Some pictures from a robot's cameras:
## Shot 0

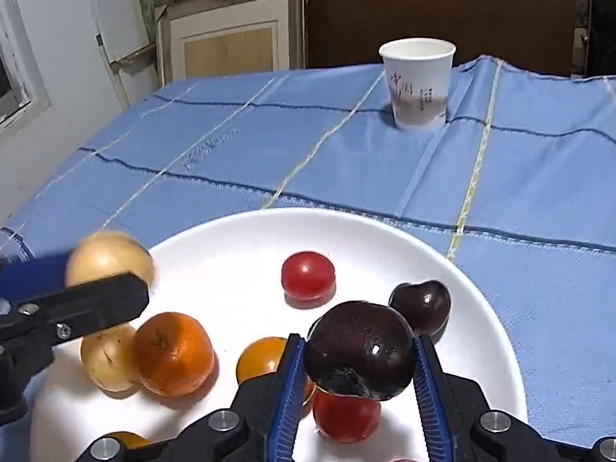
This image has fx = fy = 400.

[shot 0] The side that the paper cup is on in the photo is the right.
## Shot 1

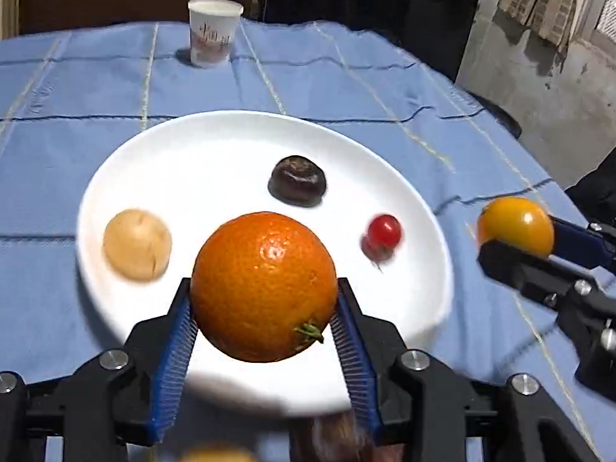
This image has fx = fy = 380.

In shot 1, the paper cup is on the left.
